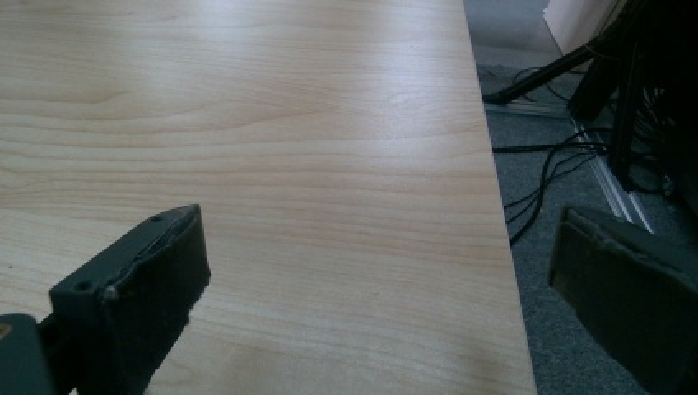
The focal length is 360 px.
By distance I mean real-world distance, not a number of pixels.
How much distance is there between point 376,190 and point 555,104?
4.737 ft

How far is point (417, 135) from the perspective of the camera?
0.591ft

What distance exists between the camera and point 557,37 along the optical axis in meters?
1.67

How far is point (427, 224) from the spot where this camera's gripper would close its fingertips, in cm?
4.0

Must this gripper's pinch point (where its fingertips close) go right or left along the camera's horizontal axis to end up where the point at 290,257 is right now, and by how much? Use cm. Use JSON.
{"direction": "left", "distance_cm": 3.0}

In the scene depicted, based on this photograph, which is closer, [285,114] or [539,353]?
[285,114]

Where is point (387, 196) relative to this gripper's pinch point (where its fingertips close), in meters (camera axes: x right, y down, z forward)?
(0.008, -0.009, 0.041)

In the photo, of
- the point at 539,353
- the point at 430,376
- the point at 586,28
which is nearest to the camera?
the point at 430,376

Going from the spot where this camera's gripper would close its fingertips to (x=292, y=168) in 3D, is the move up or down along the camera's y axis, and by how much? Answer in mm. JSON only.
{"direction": "up", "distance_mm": 22}

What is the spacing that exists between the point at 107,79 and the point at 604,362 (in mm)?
946

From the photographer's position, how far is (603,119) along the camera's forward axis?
1.26 meters

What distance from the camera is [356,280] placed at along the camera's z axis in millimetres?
128

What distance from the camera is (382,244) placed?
13.8cm

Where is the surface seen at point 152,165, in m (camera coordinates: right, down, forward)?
(-0.088, -0.015, 0.161)

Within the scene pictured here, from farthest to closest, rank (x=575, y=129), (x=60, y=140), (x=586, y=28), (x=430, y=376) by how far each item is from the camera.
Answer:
1. (x=586, y=28)
2. (x=575, y=129)
3. (x=60, y=140)
4. (x=430, y=376)

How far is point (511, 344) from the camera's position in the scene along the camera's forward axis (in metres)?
0.12

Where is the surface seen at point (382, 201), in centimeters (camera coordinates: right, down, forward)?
(1.5, 0.1, 15.2)

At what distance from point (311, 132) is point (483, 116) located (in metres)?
0.09

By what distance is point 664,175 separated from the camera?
3.484ft

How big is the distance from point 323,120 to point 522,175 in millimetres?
1061

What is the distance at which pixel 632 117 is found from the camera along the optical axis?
105.4cm

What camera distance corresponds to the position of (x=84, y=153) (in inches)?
6.47

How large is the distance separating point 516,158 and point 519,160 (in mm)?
11

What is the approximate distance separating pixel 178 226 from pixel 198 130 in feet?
0.37

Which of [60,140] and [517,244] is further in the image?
[517,244]

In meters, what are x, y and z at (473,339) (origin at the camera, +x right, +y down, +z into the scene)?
(0.041, 0.046, 0.116)

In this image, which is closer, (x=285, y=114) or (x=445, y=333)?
(x=445, y=333)
